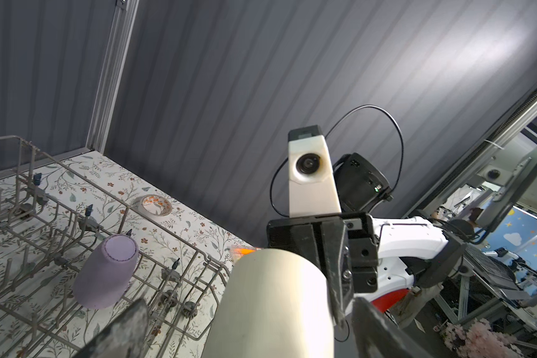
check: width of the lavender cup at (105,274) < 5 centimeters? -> nope
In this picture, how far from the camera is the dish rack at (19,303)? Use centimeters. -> 33.2 centimeters
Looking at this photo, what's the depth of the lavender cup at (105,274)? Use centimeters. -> 31.5 centimeters
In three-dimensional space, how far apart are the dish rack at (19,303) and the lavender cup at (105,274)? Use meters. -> 0.156 meters
